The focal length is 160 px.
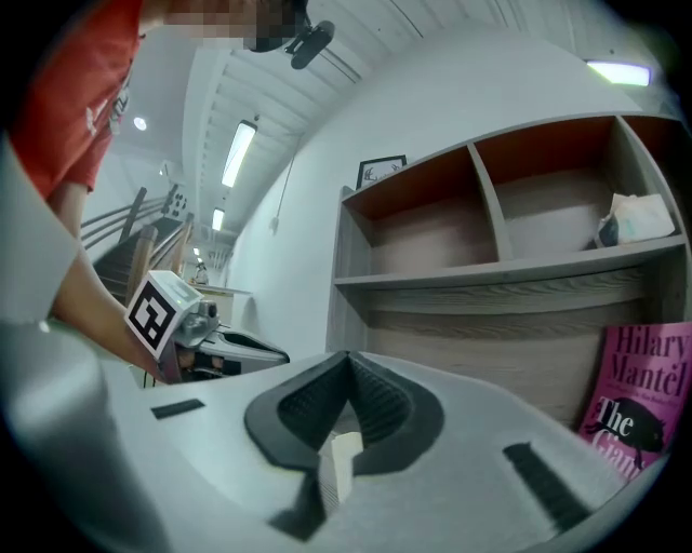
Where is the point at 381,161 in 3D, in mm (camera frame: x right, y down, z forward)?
(108, -364, 471)

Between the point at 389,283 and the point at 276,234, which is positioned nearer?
the point at 389,283

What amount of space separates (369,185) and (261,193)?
2768 mm

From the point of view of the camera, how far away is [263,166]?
2.076 metres

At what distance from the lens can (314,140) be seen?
45.62 inches

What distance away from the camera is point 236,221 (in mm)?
3571

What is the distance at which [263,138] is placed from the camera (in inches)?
63.57

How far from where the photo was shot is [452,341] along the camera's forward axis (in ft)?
0.918

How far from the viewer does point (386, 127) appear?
1.793 ft

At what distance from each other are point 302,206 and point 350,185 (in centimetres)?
44.3

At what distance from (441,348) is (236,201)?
3.902m

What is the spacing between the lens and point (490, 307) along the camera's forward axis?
23.4 centimetres

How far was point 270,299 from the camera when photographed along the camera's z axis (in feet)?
3.351

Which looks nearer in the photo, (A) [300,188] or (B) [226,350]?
(B) [226,350]

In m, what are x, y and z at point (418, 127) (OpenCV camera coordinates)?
(0.245, -0.500, 0.428)

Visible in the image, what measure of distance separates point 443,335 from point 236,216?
444.5cm

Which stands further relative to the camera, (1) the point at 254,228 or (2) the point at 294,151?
(1) the point at 254,228

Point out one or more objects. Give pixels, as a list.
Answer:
- case (336,459)
